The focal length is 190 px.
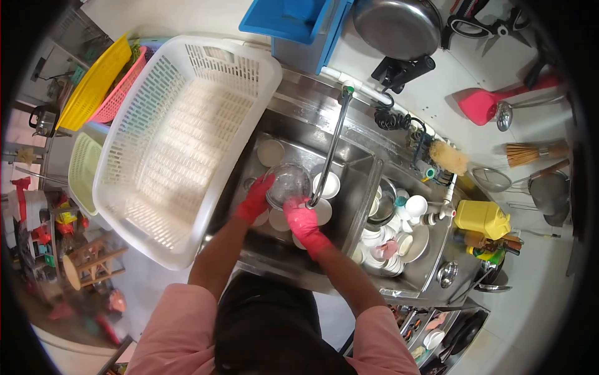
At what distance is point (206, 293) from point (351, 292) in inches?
11.43

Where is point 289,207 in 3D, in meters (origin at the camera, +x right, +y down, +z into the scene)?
(-0.015, 0.038, 0.558)

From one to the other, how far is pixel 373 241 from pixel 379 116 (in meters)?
0.58

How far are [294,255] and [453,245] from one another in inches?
30.74

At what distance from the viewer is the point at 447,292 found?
72.0cm

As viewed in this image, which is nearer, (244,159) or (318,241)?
(318,241)

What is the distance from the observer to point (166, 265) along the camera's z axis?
0.34 metres

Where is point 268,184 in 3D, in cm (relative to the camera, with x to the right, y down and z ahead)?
(-7.9, -3.0, 58.0)

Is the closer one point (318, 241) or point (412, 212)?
point (318, 241)

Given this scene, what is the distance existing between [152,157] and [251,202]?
38.7 cm

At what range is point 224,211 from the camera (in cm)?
80.3

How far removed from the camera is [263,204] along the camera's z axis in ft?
1.86

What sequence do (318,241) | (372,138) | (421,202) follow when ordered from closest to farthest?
(318,241), (372,138), (421,202)

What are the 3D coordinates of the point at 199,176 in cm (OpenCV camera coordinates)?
(-28.5, -5.3, 52.2)

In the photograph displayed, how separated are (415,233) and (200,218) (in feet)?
3.22

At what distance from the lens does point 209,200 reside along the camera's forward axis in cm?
35.9

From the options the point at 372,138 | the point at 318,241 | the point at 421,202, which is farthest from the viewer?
the point at 421,202

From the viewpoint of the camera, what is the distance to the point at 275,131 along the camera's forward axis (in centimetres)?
82.2

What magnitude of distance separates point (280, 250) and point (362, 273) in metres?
0.51

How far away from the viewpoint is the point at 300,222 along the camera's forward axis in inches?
21.27

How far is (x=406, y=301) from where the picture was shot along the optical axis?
24.85 inches

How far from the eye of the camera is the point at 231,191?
808 millimetres
